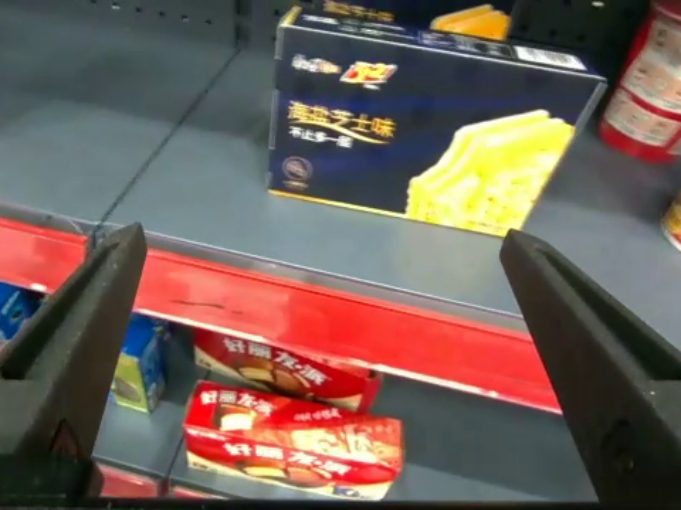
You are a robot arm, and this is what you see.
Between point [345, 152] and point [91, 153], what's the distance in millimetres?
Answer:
176 mm
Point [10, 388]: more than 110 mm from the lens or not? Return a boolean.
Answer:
false
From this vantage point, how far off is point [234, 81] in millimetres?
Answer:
414 mm
